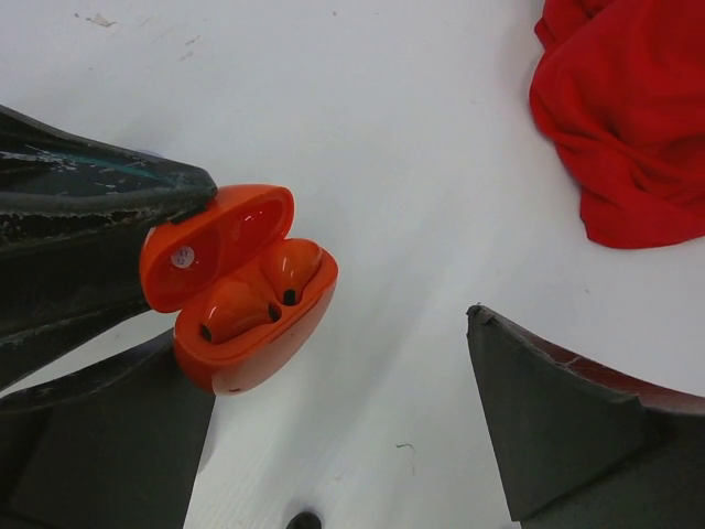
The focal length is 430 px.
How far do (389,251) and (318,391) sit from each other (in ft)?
0.313

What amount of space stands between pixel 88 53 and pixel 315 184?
18.4 cm

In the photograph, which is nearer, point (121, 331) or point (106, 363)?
point (106, 363)

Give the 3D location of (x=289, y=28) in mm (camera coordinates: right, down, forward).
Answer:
(-48, -182, 326)

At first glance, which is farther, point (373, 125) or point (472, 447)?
point (373, 125)

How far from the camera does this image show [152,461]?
0.307ft

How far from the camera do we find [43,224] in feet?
0.271

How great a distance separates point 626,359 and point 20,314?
303 mm

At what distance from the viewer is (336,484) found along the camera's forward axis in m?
0.221

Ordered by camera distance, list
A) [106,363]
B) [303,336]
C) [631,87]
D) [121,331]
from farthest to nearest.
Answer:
[631,87] > [121,331] > [303,336] > [106,363]

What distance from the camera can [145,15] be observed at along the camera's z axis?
12.30 inches

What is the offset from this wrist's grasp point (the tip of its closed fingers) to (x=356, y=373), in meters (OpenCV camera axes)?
(0.004, 0.043, 0.093)

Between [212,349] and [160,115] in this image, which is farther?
[160,115]

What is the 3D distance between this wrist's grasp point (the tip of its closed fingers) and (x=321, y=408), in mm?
104

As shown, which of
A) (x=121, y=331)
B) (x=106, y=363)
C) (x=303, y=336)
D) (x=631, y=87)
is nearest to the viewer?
(x=106, y=363)

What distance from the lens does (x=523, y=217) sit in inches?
11.59

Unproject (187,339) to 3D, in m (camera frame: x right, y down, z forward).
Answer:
(-0.036, 0.016, 0.095)

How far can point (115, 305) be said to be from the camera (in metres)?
0.103

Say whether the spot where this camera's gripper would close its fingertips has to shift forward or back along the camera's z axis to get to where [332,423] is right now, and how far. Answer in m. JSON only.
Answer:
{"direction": "forward", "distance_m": 0.081}

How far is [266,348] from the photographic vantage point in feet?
0.328

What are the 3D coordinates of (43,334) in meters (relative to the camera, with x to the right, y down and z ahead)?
(-0.071, 0.016, 0.098)

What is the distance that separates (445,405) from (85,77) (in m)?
0.314

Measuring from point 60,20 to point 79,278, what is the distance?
0.996 feet

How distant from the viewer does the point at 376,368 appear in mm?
244

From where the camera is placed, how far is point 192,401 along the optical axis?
0.116 meters

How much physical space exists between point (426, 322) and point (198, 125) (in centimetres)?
19.7

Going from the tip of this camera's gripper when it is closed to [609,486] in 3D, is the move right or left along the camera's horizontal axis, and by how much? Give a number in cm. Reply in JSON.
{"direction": "right", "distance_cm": 4.4}
